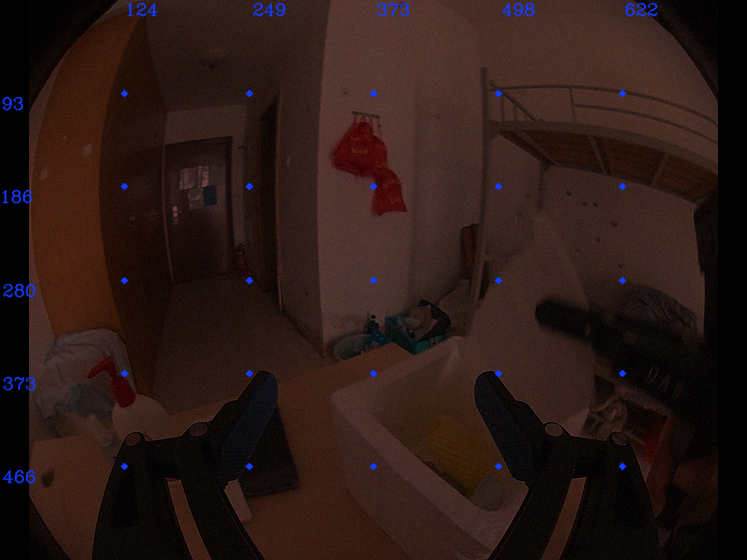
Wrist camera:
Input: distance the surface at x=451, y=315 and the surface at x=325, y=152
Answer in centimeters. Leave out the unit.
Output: 143.6
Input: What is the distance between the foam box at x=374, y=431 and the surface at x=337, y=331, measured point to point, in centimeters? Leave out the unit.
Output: 163.2
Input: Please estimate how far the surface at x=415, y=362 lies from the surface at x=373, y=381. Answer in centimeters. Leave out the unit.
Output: 5.1
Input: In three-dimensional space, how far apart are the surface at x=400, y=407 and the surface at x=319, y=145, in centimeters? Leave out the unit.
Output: 144.1
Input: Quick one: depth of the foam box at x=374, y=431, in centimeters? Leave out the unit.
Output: 17.5
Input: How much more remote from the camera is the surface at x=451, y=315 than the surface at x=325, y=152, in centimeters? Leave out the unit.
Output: 66.0
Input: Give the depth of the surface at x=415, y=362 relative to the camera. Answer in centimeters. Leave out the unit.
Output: 25.6
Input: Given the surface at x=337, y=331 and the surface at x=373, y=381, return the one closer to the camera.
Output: surface at x=373, y=381
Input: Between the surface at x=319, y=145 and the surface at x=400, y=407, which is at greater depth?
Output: surface at x=319, y=145
